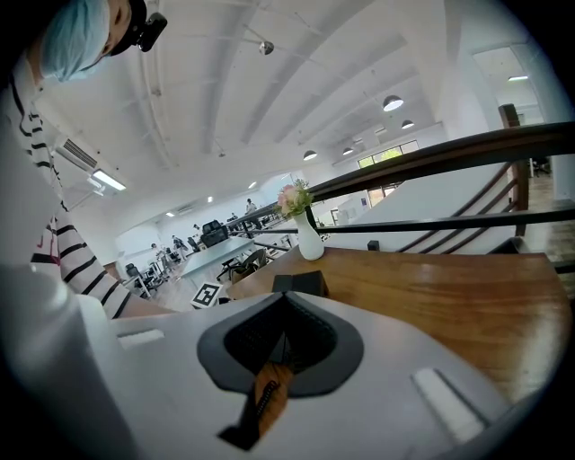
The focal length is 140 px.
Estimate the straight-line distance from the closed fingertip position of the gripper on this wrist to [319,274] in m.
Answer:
0.23

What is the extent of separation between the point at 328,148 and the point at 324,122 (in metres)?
1.66

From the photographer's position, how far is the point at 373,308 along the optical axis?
0.853 feet

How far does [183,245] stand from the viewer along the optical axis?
5.05 meters

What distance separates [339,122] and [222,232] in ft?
18.31

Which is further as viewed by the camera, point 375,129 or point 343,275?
point 375,129

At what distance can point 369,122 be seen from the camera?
4.19 metres

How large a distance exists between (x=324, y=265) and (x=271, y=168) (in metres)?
5.20

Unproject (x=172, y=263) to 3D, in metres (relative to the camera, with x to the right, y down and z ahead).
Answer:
(-5.100, 1.610, 5.027)

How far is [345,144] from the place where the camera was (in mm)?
5436

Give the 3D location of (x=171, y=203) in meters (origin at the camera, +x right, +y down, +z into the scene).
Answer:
(-3.959, -0.853, 3.857)

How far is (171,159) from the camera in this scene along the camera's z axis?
326.4 cm

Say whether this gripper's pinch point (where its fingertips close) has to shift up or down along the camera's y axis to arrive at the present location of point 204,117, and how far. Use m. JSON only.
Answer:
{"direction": "up", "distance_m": 2.861}

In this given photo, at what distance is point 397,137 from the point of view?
12.405 ft

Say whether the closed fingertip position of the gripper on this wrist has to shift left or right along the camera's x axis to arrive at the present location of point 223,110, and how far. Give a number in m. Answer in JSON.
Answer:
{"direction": "left", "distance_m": 1.568}

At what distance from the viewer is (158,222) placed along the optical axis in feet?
14.95

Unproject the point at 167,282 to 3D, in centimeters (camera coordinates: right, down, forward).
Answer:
(-476.4, 219.7, 425.3)

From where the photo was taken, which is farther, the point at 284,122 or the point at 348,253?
the point at 284,122

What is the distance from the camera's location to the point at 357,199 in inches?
235.68

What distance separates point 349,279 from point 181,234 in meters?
6.54

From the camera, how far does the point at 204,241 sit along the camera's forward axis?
100.31 inches

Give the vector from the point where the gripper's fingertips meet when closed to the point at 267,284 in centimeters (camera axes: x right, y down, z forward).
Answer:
(-6.8, 17.4, 41.8)

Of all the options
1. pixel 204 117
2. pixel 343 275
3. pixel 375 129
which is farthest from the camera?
pixel 375 129

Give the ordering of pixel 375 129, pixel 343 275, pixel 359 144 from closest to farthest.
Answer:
pixel 343 275 → pixel 375 129 → pixel 359 144

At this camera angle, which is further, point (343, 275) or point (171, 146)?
point (171, 146)

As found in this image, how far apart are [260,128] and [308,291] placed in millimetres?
5138

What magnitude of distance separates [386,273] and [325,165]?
658.7 cm
